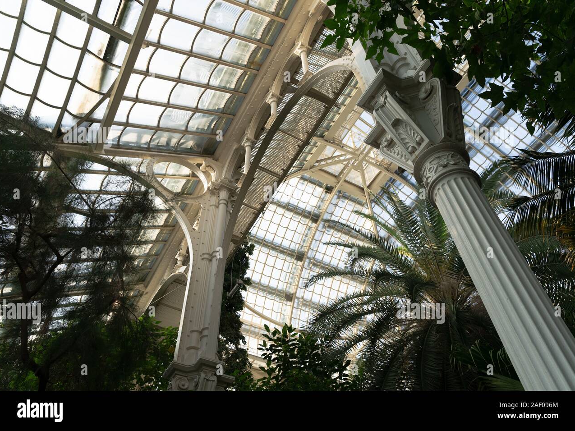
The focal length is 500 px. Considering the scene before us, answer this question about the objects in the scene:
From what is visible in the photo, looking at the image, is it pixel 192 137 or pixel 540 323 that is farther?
pixel 192 137

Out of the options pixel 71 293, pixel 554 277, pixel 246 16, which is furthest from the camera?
pixel 246 16

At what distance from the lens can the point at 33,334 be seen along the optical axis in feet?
23.6

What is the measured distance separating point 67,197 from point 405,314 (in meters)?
7.03

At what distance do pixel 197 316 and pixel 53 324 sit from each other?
4066 mm

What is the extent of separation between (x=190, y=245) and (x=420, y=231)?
567 centimetres

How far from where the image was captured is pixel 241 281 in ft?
52.3

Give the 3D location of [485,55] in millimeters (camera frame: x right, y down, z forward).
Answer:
(1630, -1317, 4109)

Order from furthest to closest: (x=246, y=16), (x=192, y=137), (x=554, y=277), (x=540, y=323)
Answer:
(x=192, y=137) > (x=246, y=16) > (x=554, y=277) > (x=540, y=323)

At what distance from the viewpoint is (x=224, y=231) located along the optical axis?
12891 millimetres

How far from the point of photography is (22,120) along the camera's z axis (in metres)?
7.74

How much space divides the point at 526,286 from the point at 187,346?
8.21 metres

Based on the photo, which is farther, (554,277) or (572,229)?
(554,277)

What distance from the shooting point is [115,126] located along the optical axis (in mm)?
13088

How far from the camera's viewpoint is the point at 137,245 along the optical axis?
8.74 meters

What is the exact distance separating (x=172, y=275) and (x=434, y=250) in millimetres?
8267

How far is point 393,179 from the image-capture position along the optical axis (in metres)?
28.8

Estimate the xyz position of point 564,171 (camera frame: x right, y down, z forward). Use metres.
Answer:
(4.76, -0.76, 8.58)

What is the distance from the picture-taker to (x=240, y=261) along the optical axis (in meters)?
17.4

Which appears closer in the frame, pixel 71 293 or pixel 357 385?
pixel 71 293

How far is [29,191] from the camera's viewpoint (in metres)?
7.00

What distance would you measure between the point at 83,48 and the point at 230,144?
14.9ft

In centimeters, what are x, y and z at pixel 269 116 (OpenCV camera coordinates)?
(-48, -273, 1379)
